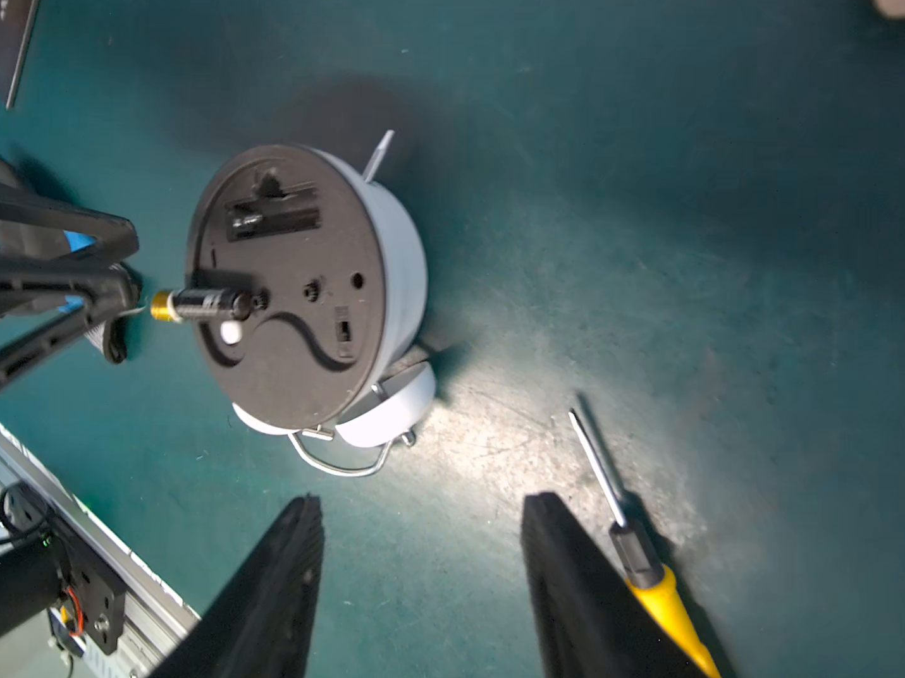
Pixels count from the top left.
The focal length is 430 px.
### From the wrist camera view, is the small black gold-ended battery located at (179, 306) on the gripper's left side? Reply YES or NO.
YES

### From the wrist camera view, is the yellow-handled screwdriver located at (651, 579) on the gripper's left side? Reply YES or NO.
NO

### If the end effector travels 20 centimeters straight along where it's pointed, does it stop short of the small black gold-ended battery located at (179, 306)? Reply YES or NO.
NO

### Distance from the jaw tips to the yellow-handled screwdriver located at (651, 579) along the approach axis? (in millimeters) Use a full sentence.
Looking down the gripper's axis, the fingertips are behind the yellow-handled screwdriver located at (651, 579) by 40 millimeters.

